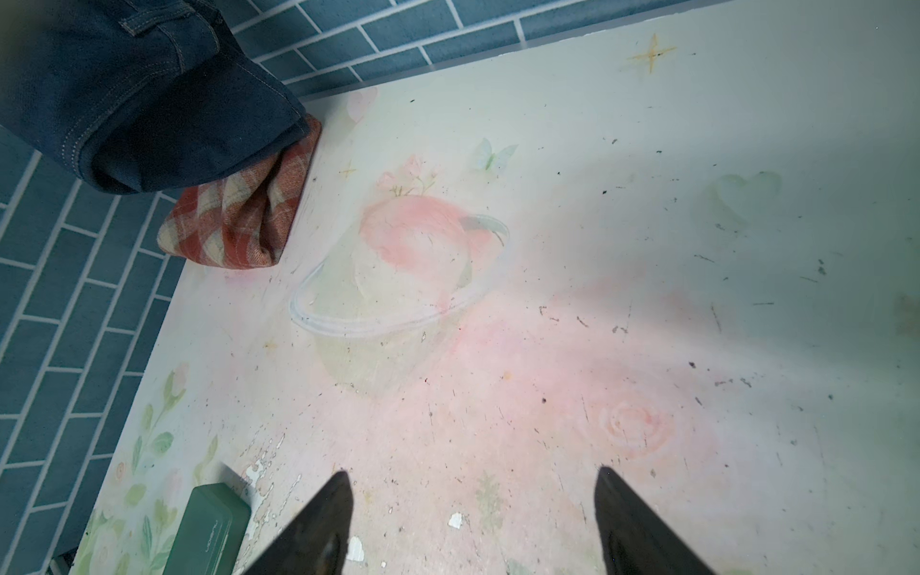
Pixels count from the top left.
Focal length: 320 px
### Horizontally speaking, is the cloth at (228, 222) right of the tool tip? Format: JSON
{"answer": false}

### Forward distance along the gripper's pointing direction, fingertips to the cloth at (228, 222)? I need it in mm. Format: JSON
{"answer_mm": 319}

